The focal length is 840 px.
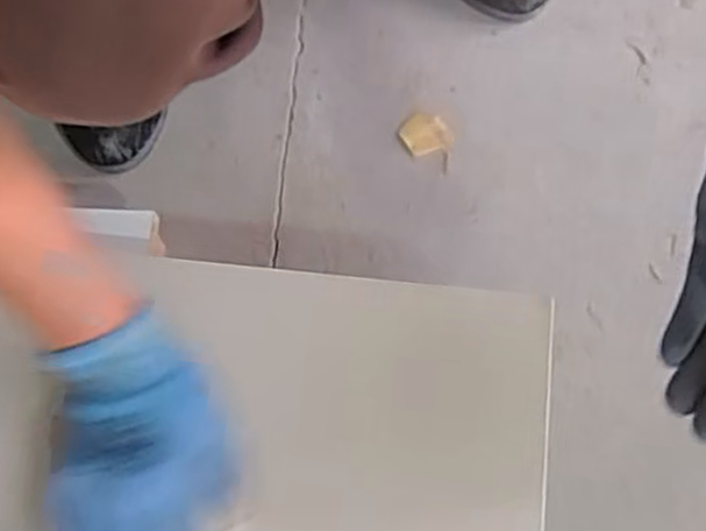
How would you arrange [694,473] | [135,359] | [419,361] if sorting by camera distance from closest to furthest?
[135,359], [419,361], [694,473]

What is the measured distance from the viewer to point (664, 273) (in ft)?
2.129

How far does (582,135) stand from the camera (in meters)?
0.698

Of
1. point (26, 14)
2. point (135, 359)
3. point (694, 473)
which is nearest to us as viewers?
point (26, 14)

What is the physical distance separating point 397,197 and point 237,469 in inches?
11.04

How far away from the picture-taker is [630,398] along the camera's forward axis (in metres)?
0.621

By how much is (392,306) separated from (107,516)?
0.206m

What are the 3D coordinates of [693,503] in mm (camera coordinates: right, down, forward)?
(235, 164, 596)

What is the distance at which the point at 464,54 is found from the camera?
719mm

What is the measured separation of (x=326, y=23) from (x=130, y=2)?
0.420 m

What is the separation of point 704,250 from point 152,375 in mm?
300

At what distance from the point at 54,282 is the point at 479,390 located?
25.6 cm

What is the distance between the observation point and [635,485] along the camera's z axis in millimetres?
604

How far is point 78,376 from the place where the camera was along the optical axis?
18.17 inches

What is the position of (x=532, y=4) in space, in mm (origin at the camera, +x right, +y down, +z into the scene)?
(149, -217, 700)

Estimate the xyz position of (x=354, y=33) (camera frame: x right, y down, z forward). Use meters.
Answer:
(0.001, -0.200, 0.722)

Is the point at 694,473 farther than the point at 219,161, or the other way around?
the point at 219,161

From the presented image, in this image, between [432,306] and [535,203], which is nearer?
[432,306]

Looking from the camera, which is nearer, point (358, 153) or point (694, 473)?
point (694, 473)

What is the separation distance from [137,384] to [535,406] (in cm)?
23.1

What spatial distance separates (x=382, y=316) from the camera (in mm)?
530

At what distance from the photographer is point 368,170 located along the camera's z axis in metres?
0.687

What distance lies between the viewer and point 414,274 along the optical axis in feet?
2.139
